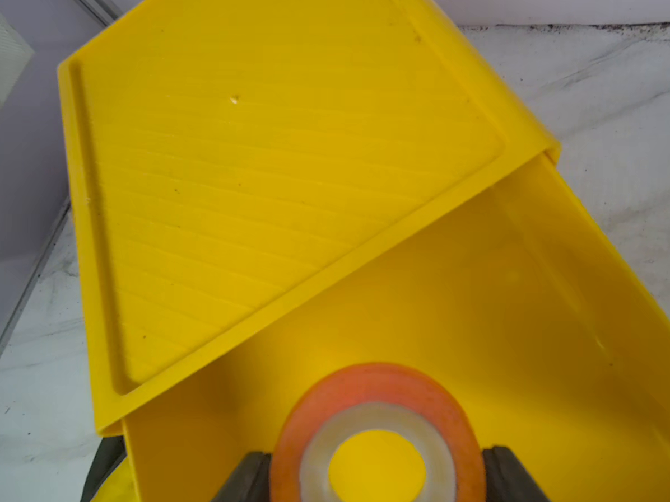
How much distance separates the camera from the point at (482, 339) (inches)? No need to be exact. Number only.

7

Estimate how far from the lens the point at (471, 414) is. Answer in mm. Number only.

160

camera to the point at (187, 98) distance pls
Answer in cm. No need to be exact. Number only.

19

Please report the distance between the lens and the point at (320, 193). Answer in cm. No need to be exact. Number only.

14

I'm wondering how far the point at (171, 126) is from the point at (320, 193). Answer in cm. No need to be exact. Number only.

9

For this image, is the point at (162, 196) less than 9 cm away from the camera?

No.

